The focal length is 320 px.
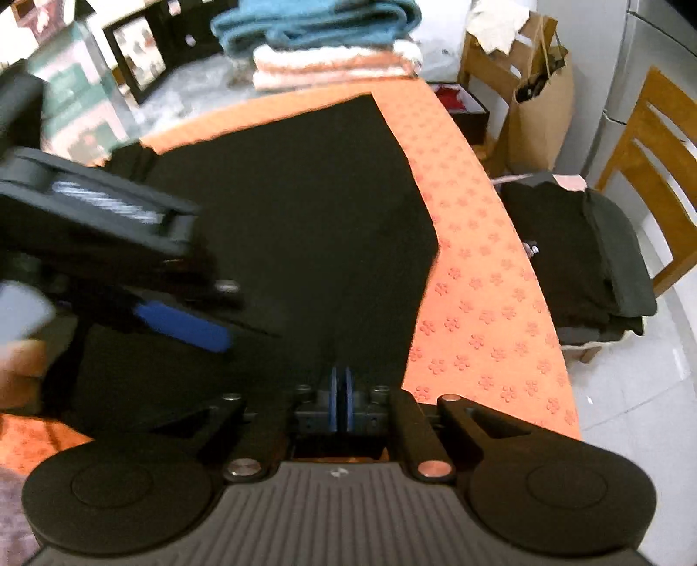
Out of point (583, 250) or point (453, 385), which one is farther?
point (583, 250)

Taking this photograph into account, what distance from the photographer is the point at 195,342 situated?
179mm

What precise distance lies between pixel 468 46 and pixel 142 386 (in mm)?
1287

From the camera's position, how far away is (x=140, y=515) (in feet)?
0.123

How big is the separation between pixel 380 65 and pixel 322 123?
7.25 inches

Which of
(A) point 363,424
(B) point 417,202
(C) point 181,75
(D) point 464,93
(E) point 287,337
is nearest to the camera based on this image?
(A) point 363,424

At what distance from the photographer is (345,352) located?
22.0 cm

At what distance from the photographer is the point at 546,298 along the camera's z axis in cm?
48.8

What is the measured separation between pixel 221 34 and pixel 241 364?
1.828 ft

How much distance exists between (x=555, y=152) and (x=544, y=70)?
9.61 inches

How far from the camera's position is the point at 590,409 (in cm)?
82.6

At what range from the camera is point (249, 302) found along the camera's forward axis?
0.824 feet

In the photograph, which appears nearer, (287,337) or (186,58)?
(287,337)

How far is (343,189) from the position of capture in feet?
0.988

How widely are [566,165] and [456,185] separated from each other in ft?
3.407

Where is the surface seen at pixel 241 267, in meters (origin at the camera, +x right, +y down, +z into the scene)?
(-0.087, -0.025, 0.270)

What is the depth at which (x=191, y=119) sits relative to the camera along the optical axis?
480 millimetres

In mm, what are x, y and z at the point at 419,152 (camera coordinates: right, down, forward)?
(87, -162, 331)

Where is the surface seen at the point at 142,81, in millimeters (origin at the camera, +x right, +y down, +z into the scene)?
(-537, -580, 605)

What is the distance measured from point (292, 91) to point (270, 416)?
55.2 centimetres

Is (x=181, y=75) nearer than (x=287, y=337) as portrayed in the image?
No

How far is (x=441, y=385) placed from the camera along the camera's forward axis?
203 millimetres

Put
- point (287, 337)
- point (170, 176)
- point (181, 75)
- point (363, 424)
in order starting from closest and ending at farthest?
point (363, 424), point (287, 337), point (170, 176), point (181, 75)
